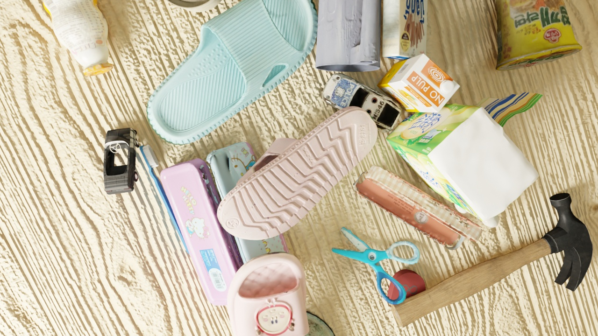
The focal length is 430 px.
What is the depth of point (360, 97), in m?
0.57
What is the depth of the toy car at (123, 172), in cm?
56.7
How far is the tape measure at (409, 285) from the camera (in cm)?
64.2
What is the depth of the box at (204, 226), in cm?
59.4
